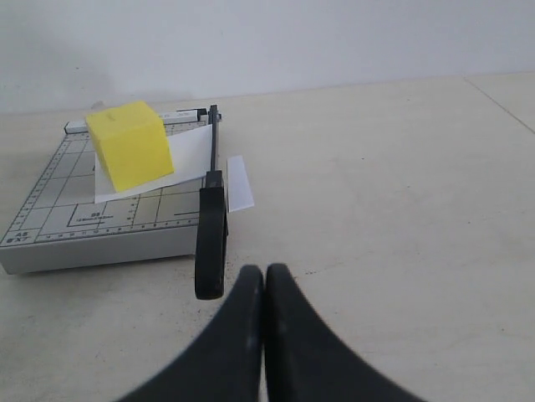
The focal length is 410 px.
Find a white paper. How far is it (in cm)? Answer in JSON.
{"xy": [190, 153], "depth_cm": 45.6}
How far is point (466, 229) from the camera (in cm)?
38.3
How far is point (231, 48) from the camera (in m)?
0.620
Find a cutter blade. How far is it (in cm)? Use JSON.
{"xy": [212, 227], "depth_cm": 29.8}
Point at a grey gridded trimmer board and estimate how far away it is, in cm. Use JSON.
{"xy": [84, 219], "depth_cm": 37.2}
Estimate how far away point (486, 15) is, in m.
0.612
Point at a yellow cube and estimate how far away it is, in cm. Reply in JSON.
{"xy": [131, 144], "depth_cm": 38.6}
